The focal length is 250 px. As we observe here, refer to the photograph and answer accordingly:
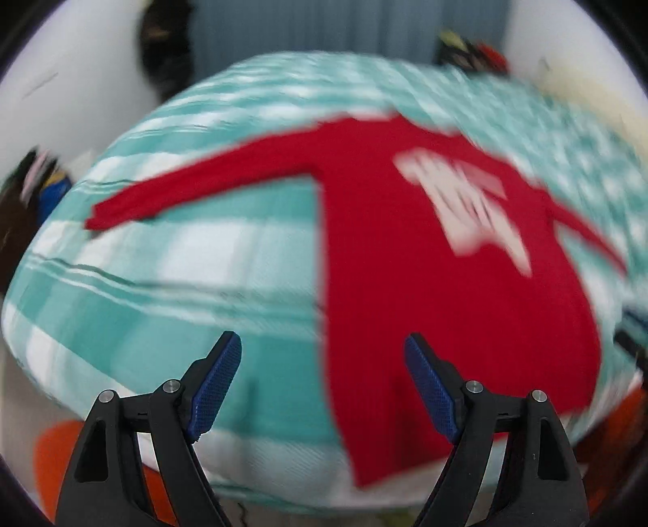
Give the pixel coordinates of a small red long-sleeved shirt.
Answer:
[425, 283]

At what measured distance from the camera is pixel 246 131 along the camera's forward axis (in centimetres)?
34.8

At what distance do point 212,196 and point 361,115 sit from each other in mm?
310

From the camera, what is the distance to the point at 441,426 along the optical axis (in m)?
0.062

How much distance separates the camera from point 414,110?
449 millimetres

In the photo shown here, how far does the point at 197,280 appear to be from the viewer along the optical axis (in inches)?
7.18

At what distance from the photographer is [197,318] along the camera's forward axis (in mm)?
162

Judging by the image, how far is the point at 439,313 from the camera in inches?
6.40

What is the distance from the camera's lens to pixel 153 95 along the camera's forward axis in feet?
4.920

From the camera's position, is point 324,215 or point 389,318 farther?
point 324,215

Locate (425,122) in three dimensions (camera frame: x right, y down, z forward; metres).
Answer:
(0.210, -0.292, 0.406)

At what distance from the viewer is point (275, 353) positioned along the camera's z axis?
0.490 feet

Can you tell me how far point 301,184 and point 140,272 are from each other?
18.8cm

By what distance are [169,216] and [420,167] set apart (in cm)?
31.0

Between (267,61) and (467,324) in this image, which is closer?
(467,324)

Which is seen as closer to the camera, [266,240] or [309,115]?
[266,240]

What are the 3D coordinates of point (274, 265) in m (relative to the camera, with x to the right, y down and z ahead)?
(-0.035, -0.003, 0.190)

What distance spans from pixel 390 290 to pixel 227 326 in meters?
0.117
